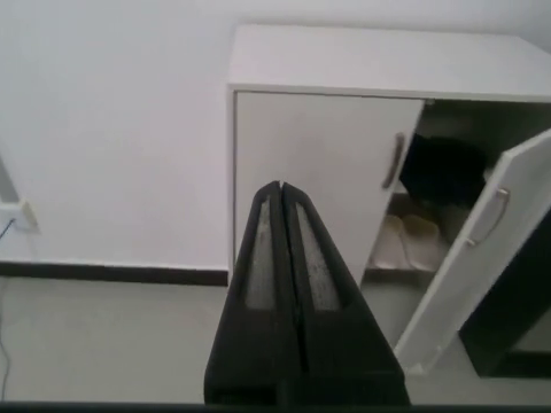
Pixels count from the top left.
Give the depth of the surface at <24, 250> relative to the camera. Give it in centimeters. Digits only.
109.6

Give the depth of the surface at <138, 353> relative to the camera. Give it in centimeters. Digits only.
103.6

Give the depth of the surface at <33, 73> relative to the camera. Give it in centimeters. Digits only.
75.9

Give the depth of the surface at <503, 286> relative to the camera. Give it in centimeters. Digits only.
96.0

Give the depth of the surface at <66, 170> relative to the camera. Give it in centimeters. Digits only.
91.4

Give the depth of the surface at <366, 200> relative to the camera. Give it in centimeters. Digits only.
63.5

